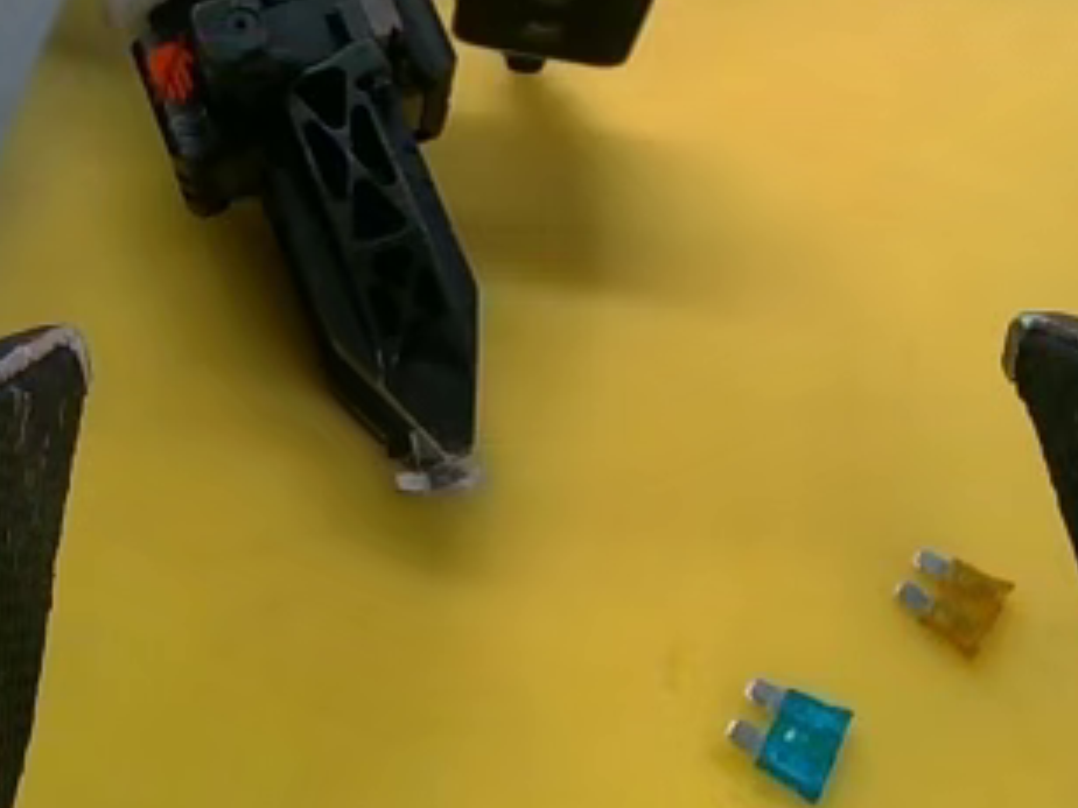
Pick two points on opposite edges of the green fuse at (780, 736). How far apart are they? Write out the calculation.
Actual size ≈ 1.7 cm
Edge pixels: (742, 721), (833, 757)
Size in the image = √((833 - 742)² + (757 - 721)²) = 98 px
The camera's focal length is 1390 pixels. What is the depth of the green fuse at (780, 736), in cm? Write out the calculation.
Distance from the camera = focal length × actual size / size in the image = 1390 × 1.7 / 98 = 24.1 cm
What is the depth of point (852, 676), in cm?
25.8
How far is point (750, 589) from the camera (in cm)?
26.7
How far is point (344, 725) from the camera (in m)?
0.242
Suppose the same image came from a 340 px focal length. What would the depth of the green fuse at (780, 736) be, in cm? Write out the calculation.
Distance from the camera = focal length × actual size / size in the image = 340 × 1.7 / 98 = 5.9 cm
